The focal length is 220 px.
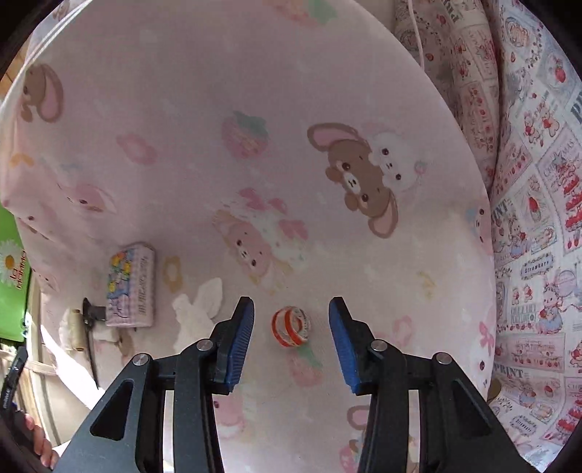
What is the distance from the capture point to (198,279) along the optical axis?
0.570 feet

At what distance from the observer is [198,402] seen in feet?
0.142

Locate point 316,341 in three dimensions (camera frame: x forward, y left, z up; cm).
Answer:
(13.8, -1.7, -6.3)

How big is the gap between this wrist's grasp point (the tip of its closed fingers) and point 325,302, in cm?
2.8

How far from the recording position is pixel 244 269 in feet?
0.553

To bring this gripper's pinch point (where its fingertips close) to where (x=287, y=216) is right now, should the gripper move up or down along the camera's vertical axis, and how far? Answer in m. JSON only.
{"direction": "up", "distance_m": 0.059}

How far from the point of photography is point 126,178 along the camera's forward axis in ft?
0.361

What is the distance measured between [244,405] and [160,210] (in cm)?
15.5

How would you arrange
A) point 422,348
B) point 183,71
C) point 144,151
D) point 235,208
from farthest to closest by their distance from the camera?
point 235,208 → point 422,348 → point 144,151 → point 183,71

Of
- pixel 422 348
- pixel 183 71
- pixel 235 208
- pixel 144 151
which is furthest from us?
pixel 235 208

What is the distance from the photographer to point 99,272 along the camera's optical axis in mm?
206

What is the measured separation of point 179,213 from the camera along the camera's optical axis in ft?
0.499

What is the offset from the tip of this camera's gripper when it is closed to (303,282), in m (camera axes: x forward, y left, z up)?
(0.026, -0.008, 0.010)

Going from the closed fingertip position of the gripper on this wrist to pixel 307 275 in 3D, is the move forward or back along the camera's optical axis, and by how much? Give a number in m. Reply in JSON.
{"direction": "forward", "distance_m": 0.027}

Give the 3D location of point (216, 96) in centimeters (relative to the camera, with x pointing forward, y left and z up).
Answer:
(8.8, 3.7, 7.3)

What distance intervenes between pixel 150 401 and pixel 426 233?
185mm

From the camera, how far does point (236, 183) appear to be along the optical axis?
140 mm

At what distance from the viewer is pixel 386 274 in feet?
0.472

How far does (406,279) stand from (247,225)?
0.127 metres

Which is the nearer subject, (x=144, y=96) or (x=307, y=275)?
(x=144, y=96)

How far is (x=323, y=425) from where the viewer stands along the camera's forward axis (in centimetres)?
11.3

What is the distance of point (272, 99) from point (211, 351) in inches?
4.66

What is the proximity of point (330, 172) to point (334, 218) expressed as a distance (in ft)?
0.116

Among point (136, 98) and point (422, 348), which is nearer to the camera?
point (136, 98)

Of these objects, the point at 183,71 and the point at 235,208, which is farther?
the point at 235,208

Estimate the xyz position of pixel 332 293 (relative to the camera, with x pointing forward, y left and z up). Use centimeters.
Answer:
(14.8, -2.8, -3.3)

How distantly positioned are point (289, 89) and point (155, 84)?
0.222ft
